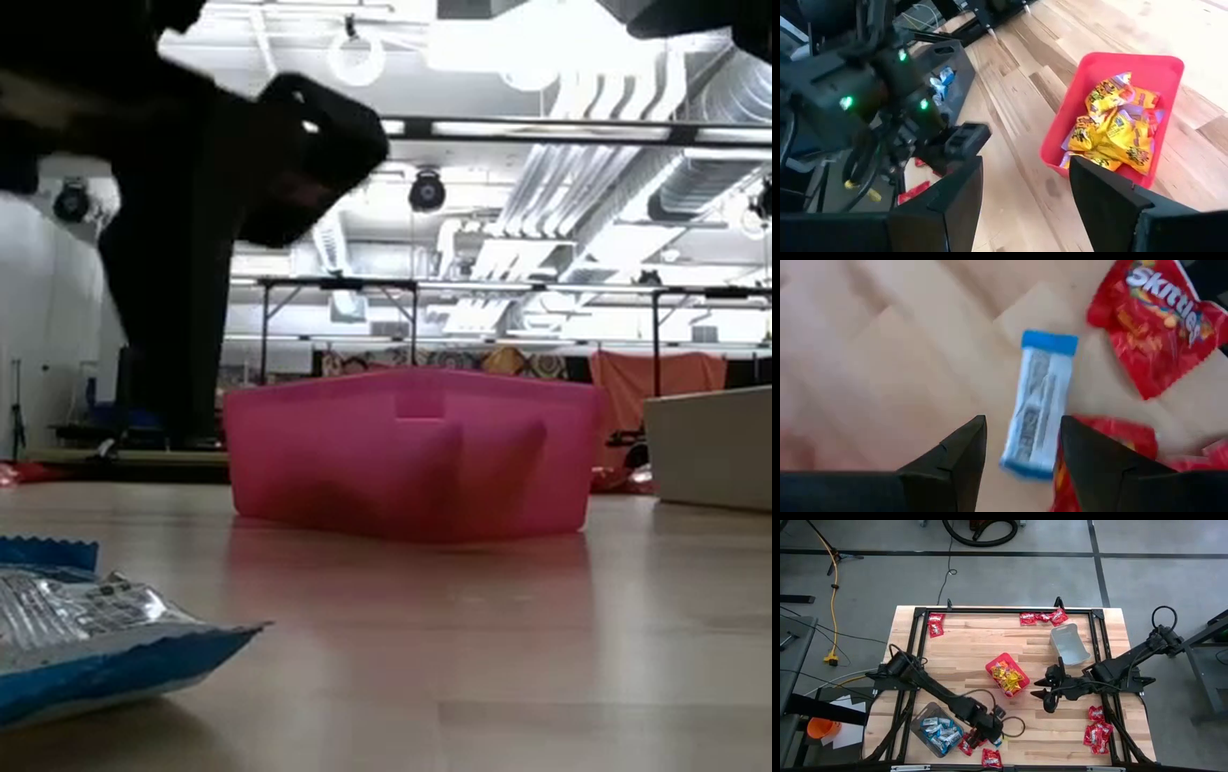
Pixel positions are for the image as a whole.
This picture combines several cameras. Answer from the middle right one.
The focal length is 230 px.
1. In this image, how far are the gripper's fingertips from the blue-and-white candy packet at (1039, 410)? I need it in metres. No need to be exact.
about 0.03 metres
